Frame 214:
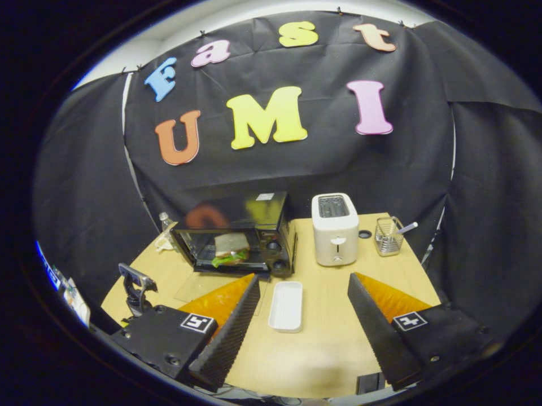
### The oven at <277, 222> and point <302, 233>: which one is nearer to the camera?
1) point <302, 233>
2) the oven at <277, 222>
2) the oven at <277, 222>

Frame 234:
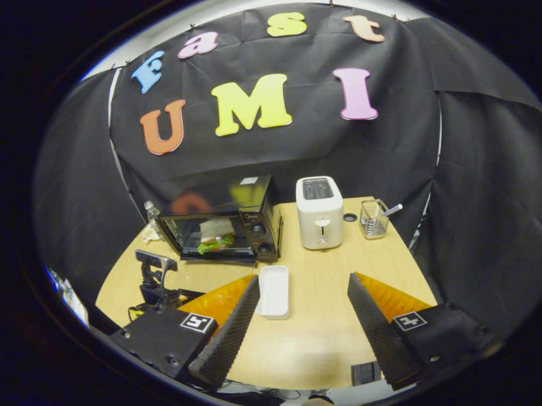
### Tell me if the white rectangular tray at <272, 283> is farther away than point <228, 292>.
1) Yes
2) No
1) Yes

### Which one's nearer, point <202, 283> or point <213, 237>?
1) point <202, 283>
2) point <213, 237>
1) point <202, 283>

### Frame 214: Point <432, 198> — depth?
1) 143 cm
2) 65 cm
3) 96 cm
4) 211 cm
2) 65 cm

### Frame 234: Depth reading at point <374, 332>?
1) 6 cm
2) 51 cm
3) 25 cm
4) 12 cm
1) 6 cm

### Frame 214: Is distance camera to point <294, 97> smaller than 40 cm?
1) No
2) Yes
1) No

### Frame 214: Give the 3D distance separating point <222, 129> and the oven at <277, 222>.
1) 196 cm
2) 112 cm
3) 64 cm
3) 64 cm

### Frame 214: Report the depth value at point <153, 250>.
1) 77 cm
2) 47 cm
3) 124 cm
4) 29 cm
1) 77 cm

